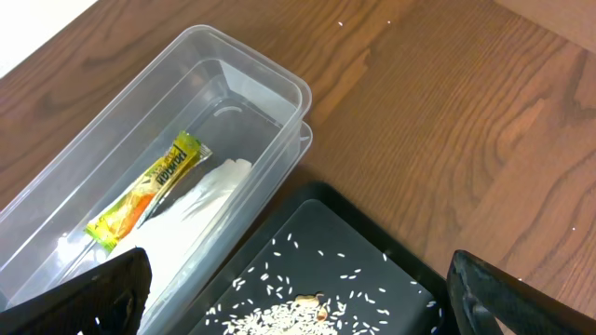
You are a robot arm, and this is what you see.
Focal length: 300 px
Locate the napkin with one point. Answer: (196, 223)
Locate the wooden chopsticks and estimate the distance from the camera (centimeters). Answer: Not in the image
